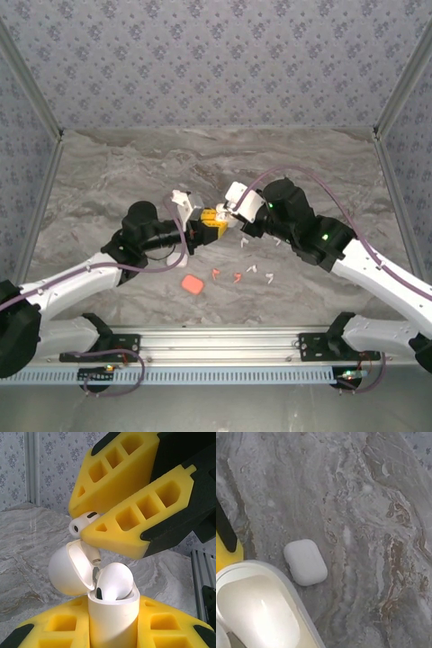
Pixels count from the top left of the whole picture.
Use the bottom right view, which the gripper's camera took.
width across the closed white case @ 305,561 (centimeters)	4.3
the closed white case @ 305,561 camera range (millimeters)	402
